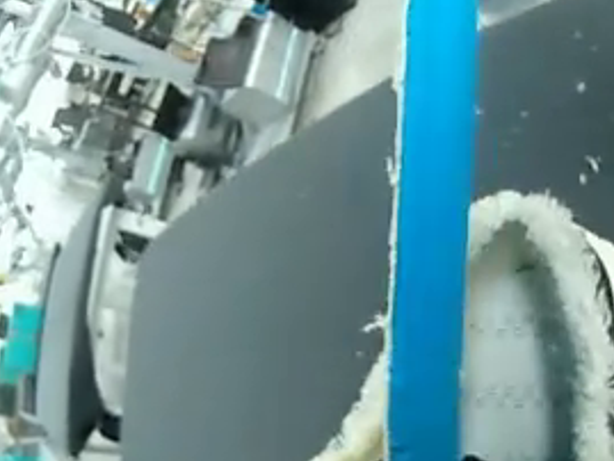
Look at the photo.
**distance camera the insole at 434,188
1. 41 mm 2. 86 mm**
2.

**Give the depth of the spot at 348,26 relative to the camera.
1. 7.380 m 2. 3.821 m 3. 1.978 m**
3.

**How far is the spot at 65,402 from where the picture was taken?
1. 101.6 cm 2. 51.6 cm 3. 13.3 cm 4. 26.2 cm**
1.

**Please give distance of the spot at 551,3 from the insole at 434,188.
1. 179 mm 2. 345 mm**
1.

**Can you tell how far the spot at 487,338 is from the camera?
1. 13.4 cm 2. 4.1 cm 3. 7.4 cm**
1.

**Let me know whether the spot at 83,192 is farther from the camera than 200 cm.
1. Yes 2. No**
1.

